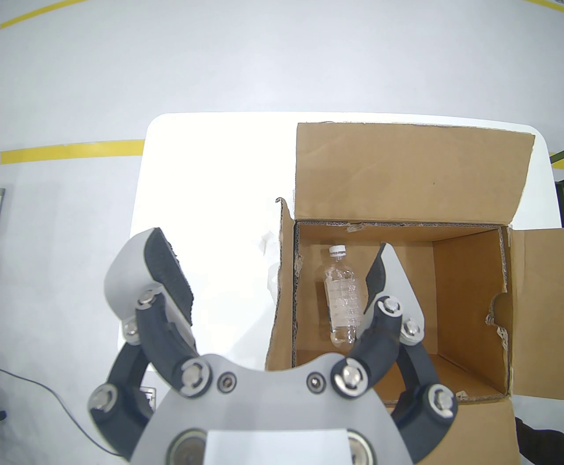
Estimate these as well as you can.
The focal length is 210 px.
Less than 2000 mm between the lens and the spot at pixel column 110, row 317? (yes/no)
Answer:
Yes
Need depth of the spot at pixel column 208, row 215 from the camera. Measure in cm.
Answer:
The spot at pixel column 208, row 215 sits about 46.5 cm away.
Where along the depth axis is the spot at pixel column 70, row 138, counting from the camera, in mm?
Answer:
1196 mm.
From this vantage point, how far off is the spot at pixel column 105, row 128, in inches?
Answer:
That's 46.9 in.
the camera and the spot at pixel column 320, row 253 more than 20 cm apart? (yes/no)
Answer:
Yes
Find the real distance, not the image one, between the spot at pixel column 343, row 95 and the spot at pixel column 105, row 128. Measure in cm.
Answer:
140.6 cm or so.
